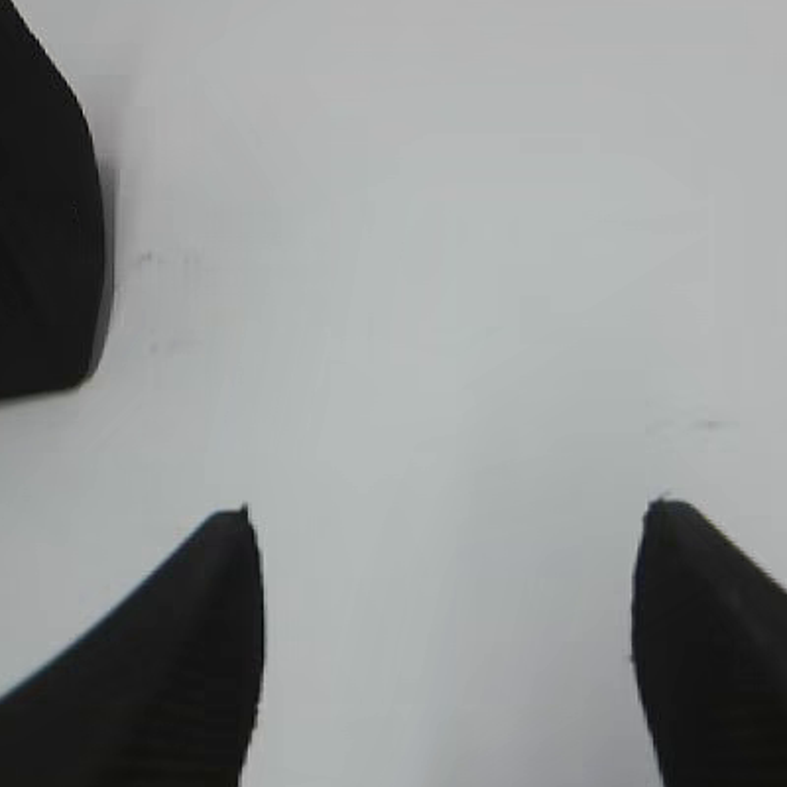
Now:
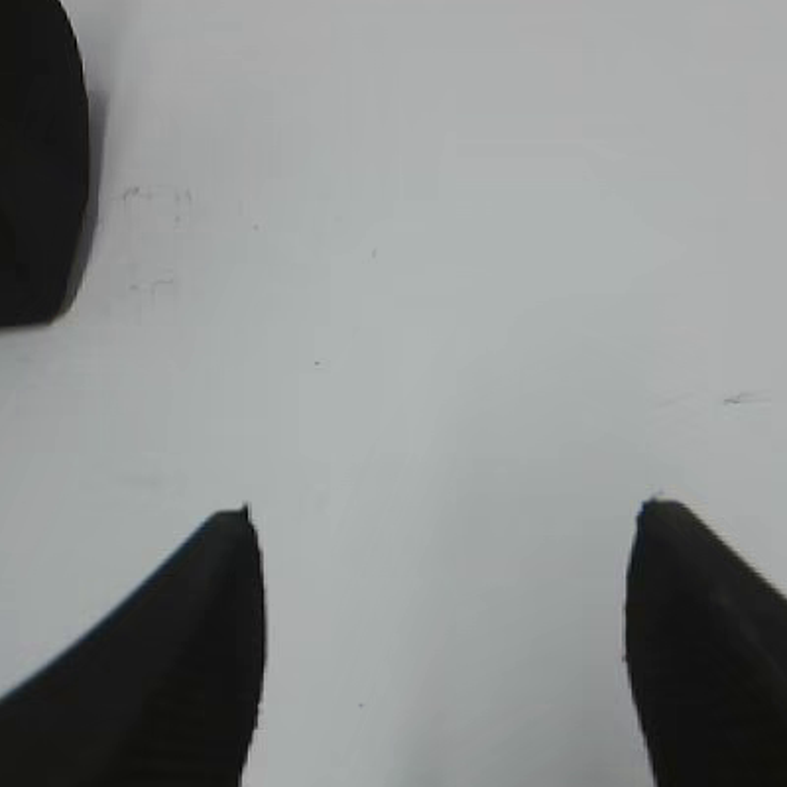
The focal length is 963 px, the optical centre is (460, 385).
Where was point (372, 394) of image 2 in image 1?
[381, 435]
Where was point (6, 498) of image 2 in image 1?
[48, 554]
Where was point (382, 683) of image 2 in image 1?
[405, 707]
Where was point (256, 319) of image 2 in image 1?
[268, 371]
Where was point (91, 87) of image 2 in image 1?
[101, 158]
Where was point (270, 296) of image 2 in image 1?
[280, 347]
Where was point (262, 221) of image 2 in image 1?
[268, 276]
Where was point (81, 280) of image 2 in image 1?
[103, 343]
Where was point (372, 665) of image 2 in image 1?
[395, 691]
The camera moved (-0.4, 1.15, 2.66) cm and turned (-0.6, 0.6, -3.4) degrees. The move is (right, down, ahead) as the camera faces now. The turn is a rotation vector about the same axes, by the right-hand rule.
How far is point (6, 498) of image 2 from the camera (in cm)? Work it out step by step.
Same point in image 1: (48, 554)
Lens distortion: small
Without the rotation = (48, 554) rotated by (0.6, -0.6, 3.4) degrees = (28, 519)
Parallax in x = 28 − 6 = 22 px
Pixels from centre = 28 − 460 = -432 px
Depth = (focal length × move right − pixels from centre × move ahead) ÷ parallax = (963 × (-0.4) − (-432) × 2.66) ÷ 22 = (-385.2 − (-1149.12)) ÷ 22 = 763.92 ÷ 22 = 34.7 cm
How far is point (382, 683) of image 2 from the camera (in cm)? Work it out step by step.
Same point in image 1: (405, 707)
Lens distortion: small
Without the rotation = (405, 707) rotated by (0.6, -0.6, 3.4) degrees = (376, 692)
Parallax in y = 692 − 683 = 9 px, too small to triangulate
Estimated depth ≈ 31.7 cm
